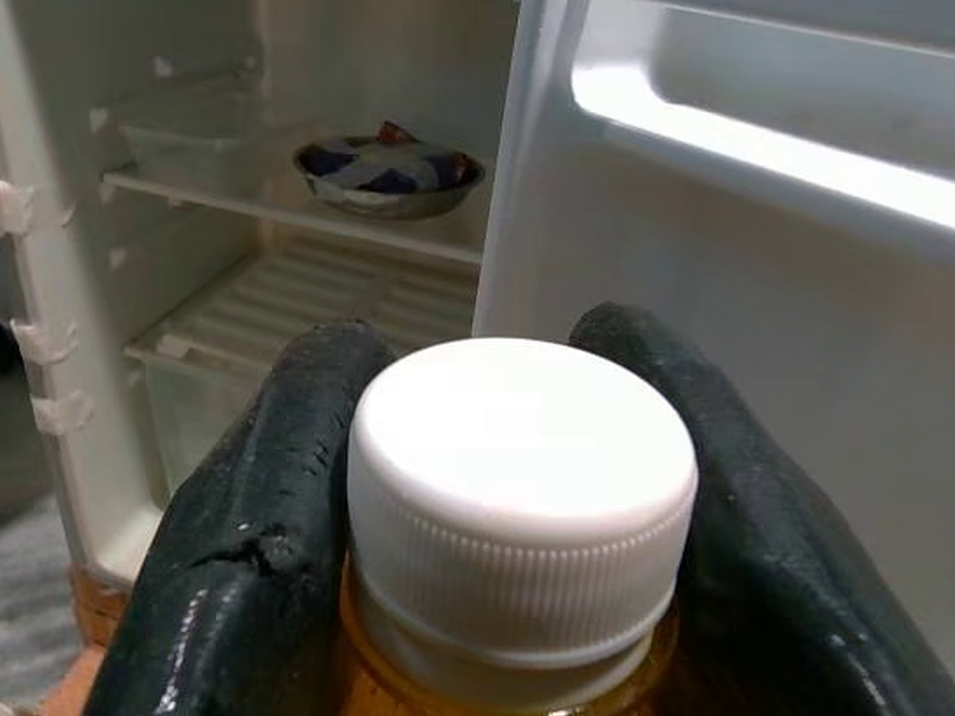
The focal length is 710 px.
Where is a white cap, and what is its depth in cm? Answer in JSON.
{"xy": [522, 474], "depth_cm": 5.7}
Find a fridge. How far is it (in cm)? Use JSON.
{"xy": [713, 90], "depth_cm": 26.2}
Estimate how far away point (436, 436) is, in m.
0.061
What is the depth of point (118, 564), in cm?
76.6
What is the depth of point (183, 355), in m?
0.699
